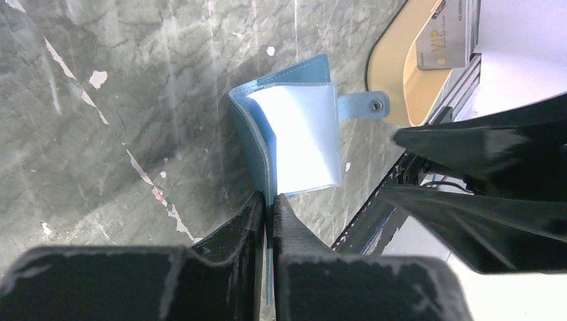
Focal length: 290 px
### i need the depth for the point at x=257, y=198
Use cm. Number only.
12.9

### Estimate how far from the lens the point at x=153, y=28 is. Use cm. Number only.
14.8

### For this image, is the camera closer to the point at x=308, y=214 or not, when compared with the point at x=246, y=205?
Nope

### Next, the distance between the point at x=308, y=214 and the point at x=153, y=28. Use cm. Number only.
20.4

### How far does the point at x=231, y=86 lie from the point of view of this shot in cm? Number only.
18.9

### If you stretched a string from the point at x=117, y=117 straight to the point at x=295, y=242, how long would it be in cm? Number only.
11.7

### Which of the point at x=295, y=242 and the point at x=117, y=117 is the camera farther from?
point at x=117, y=117

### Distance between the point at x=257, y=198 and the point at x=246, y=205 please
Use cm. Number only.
1.0

